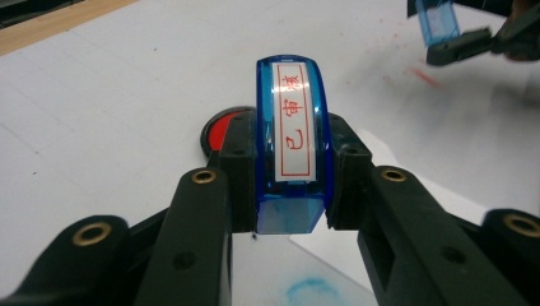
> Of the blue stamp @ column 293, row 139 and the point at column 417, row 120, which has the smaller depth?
The blue stamp @ column 293, row 139.
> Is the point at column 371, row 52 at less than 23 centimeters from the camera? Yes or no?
No.
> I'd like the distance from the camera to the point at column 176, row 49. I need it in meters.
0.314 meters.
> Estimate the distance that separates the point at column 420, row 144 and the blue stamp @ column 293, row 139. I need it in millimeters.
202 millimeters.
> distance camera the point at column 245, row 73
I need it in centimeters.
29.3 centimeters.
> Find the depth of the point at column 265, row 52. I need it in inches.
12.5 inches.
